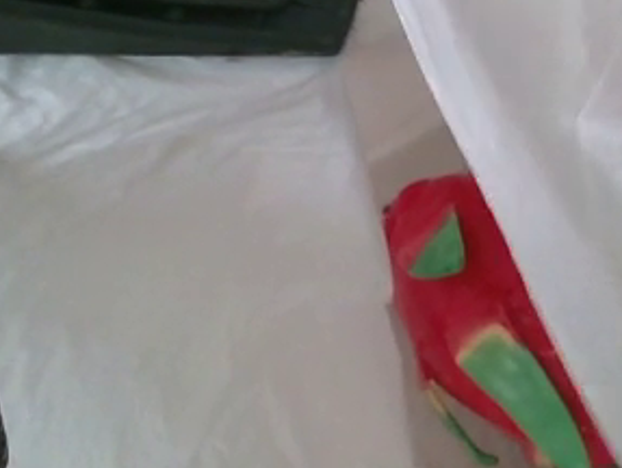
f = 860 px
(1) Estimate the distance between the camera and the spot at (55,55).
Solution: Somewhere near 155mm.
(2) If you stretched a string from the spot at (85,241) straight to the spot at (456,445), how long would it be?
Solution: ~258mm
(3) Is the separation between the spot at (295,20) and the camera under 400mm?
Solution: yes
(4) Along the viewing direction, how far away is the spot at (445,128)?
Solution: That's 433mm.
